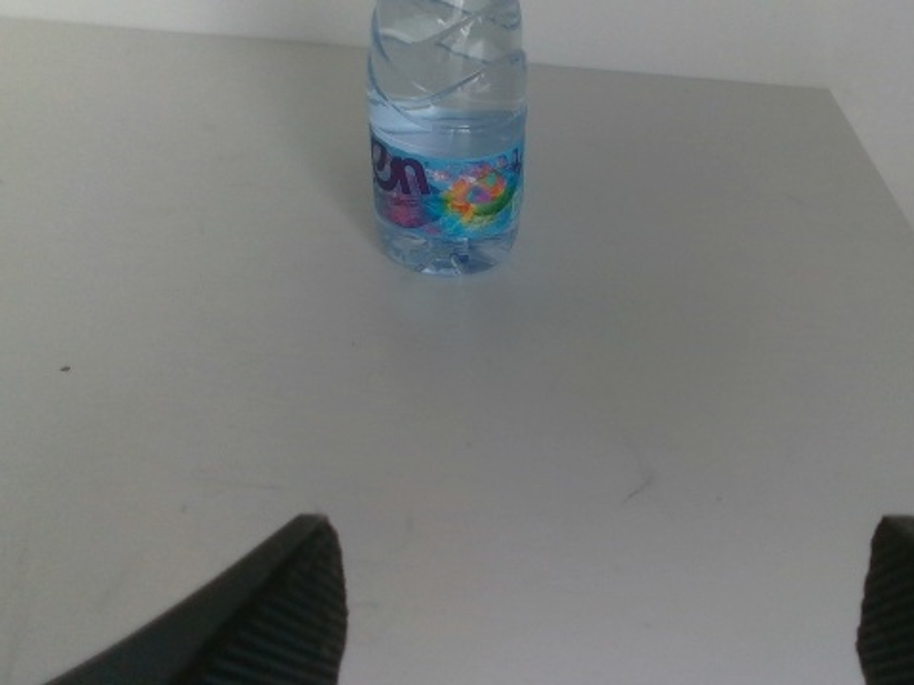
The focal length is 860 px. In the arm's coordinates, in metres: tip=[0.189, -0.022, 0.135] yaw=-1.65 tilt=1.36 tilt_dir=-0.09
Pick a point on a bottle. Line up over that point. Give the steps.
Bottle: pixel (446, 58)
Spot straight below the gripper: below the image
Gap right in the image ≈ -0.053 m
Gap up in the image ≈ 0.248 m
Image right, in the arm's axes = (cos(yaw), sin(yaw)) = (cos(-1.65), sin(-1.65)) = (-0.079, -0.997)
Image up, in the arm's axes = (-sin(yaw), cos(yaw)) = (0.997, -0.079)
Move = gap right × image right + gap up × image up = -0.053 × (-0.079, -0.997) + 0.248 × (0.997, -0.079) = (0.251, 0.033) m
Target = tip + move = (0.189, -0.022) + (0.251, 0.033) = (0.440, 0.011) m
Length of the move = √(0.251² + 0.033²) = 0.253 m
Lined up before moving (within 0.02 m)? 0.253 ≥ 0.02, so no
